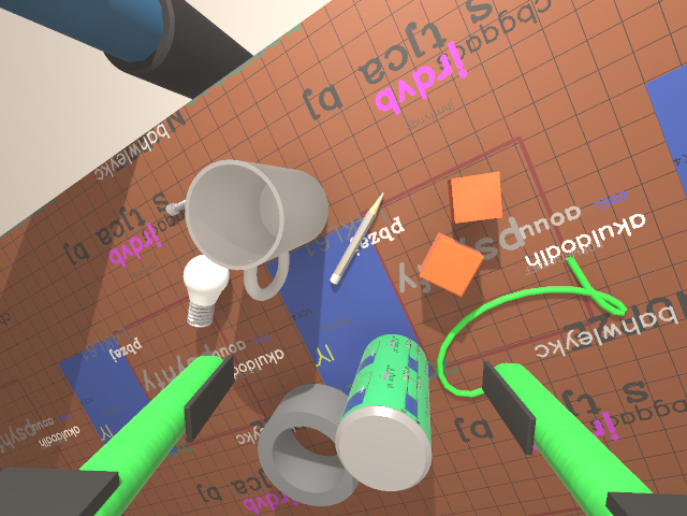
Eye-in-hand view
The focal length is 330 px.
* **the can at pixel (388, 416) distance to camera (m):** 0.213
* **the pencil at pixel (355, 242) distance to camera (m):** 0.311
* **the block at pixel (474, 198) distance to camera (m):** 0.255
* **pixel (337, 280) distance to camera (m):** 0.324
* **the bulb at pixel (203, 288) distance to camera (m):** 0.322
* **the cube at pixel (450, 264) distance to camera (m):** 0.267
